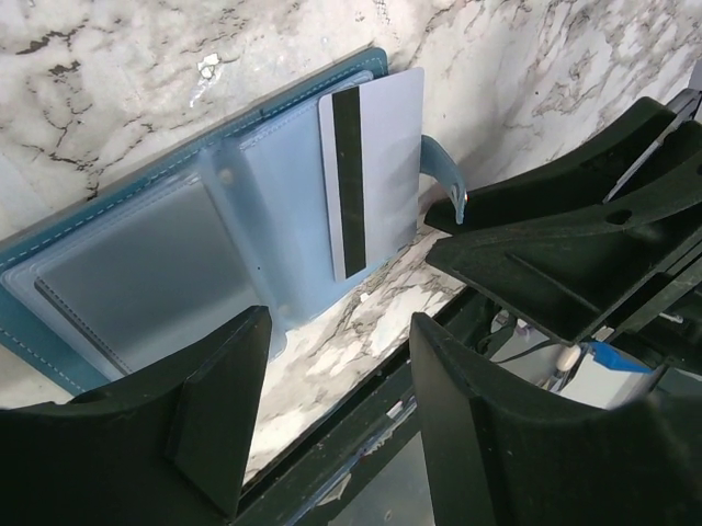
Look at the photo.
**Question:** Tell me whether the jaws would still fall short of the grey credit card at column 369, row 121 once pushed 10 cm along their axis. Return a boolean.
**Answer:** False

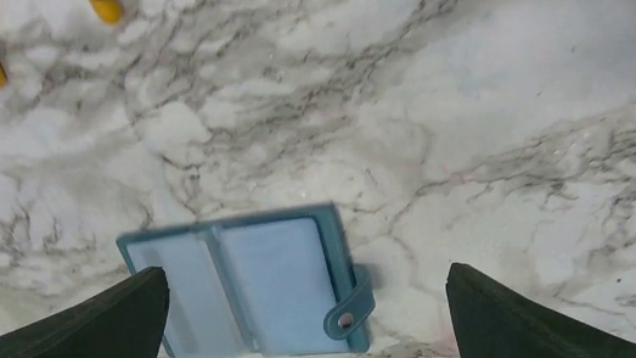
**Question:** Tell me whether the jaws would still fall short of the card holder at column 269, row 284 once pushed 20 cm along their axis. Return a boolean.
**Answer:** False

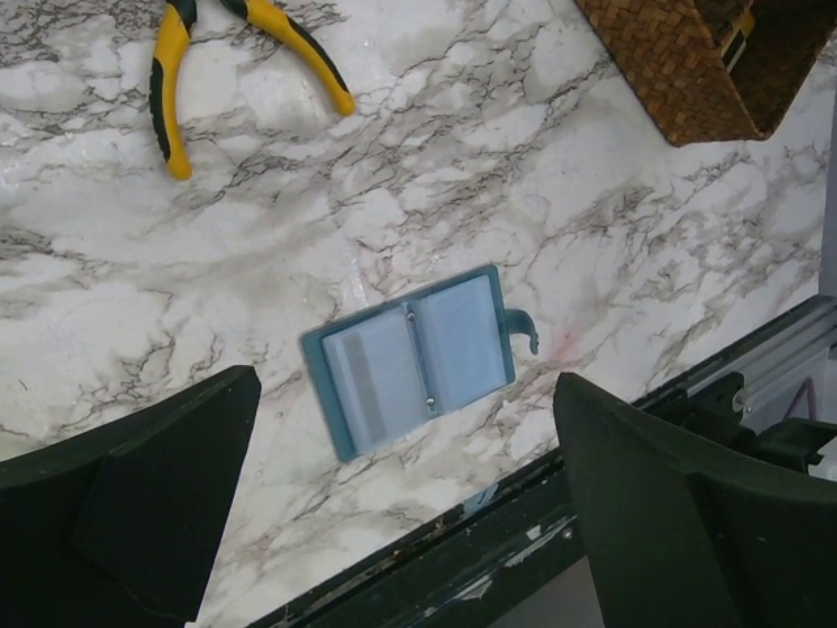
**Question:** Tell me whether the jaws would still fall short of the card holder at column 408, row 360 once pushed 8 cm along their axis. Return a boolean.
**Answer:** True

